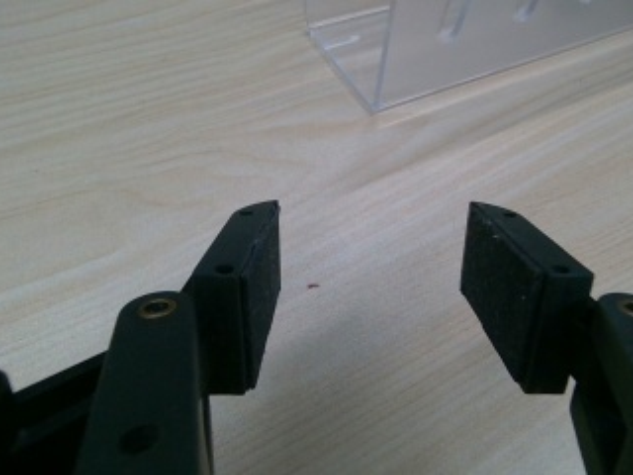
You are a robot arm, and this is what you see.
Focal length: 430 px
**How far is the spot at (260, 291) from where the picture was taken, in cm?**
I'd say 8.5 cm.

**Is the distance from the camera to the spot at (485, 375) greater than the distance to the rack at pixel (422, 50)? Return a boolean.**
false

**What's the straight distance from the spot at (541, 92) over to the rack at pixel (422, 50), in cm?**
My estimate is 6.7 cm.

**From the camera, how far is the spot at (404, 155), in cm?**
The depth is 17.2 cm.

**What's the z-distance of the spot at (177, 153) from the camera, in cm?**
It's roughly 17.0 cm from the lens.

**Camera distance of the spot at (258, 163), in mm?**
Its depth is about 168 mm.

